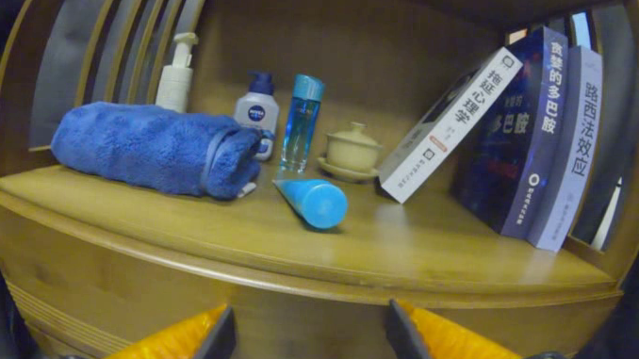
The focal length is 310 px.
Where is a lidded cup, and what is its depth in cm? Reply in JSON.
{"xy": [352, 152], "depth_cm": 37.3}
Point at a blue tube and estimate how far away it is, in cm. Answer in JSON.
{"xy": [315, 203], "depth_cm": 19.4}
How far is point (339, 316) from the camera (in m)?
0.146
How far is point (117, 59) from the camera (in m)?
0.252
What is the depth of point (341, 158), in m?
0.379
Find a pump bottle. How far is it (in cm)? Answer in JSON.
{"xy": [175, 77], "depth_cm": 35.8}
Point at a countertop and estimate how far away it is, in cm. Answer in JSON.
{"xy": [420, 251], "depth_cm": 20.1}
